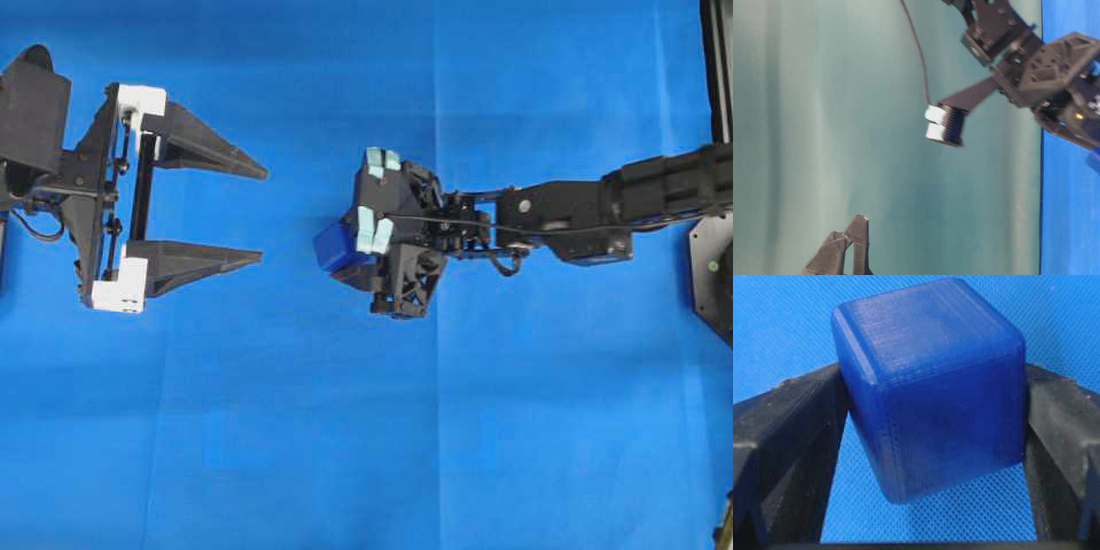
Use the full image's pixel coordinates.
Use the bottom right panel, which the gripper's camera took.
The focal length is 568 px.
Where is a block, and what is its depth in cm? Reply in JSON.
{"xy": [931, 387], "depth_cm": 11.7}
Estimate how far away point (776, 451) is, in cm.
10.1
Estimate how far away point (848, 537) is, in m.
0.17
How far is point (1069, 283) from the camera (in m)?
0.20
